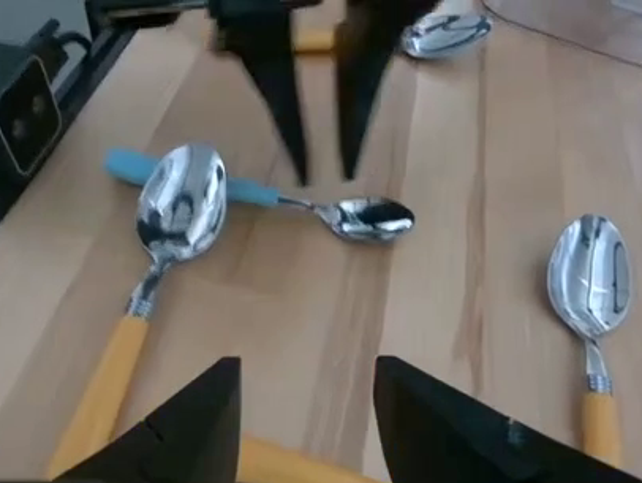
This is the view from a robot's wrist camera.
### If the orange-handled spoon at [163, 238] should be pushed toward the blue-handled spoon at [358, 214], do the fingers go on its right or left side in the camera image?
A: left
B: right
A: left

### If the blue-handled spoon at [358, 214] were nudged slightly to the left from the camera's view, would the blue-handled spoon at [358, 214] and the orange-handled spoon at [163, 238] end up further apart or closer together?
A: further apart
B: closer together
B: closer together

